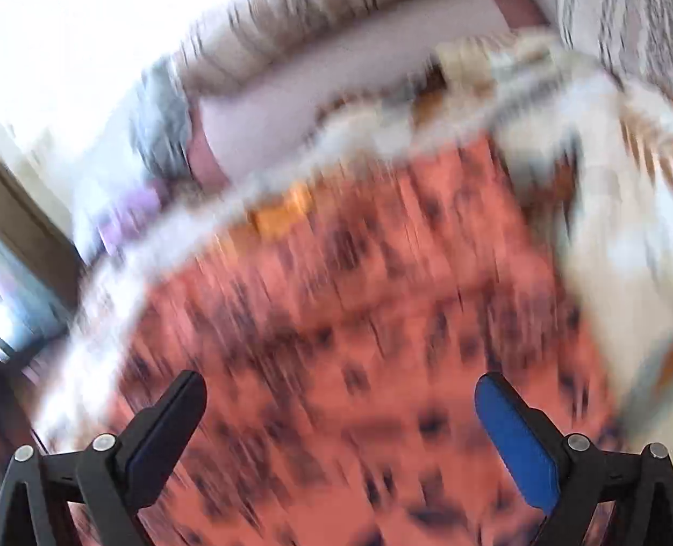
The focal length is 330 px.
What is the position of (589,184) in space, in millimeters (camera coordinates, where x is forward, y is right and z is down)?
(181, 182, -64)

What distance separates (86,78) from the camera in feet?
2.23

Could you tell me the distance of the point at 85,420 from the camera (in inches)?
12.17

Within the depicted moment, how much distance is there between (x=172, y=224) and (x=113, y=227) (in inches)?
6.32

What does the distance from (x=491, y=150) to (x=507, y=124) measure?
75 mm

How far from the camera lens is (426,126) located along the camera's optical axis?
37.2 centimetres

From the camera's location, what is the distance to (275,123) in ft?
1.79

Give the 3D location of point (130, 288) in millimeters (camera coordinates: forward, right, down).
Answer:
(512, -369, 27)

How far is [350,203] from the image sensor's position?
0.966ft

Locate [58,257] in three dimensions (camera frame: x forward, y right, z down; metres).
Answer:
(0.992, -1.125, -0.062)

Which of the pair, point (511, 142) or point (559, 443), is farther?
point (511, 142)

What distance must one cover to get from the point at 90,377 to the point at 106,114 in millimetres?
793

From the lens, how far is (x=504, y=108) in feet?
1.02

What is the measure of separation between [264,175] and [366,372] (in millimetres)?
438

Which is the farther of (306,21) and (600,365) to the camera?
(306,21)

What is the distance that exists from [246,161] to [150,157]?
246mm

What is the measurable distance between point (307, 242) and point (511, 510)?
0.810 ft

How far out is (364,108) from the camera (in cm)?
47.0

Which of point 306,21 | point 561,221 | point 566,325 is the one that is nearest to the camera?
point 566,325

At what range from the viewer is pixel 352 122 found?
1.579ft

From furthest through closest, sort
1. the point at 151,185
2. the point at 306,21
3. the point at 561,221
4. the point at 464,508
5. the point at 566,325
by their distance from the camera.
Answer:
the point at 151,185 > the point at 306,21 > the point at 561,221 > the point at 566,325 > the point at 464,508

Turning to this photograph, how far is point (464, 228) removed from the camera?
21.3 cm

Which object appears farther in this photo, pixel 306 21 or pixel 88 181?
pixel 88 181
